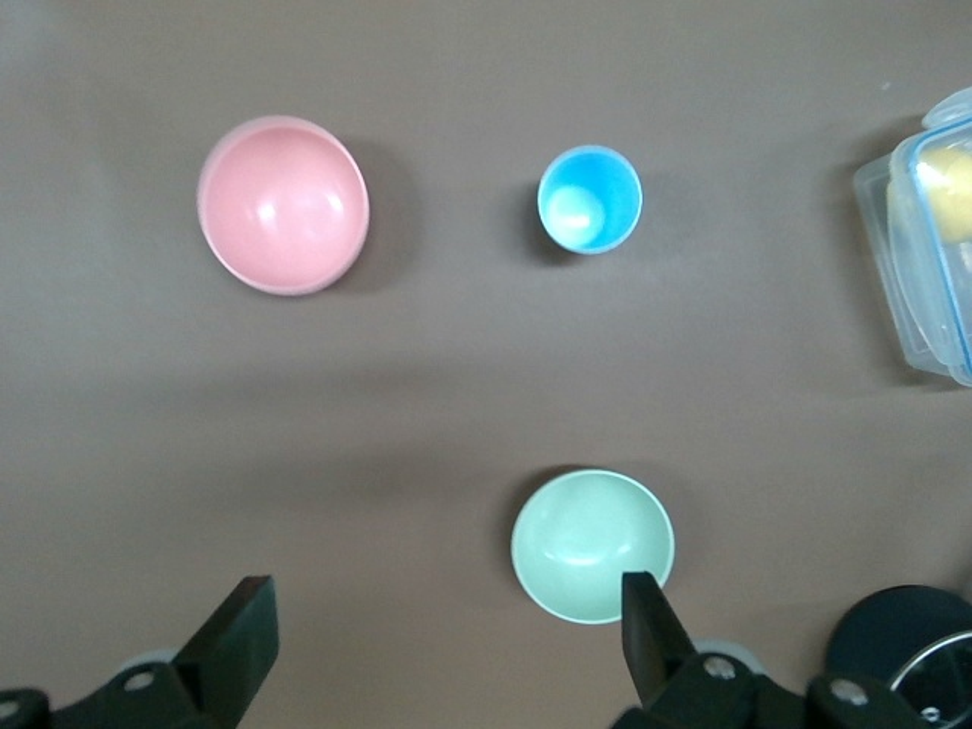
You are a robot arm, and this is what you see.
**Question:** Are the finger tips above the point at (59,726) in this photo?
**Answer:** Yes

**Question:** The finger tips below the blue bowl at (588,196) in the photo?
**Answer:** Yes

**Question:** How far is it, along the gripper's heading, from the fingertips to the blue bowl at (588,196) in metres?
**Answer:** Approximately 0.36 metres

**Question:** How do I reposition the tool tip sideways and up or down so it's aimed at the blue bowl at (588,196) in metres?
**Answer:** Right by 0.10 metres, up by 0.16 metres

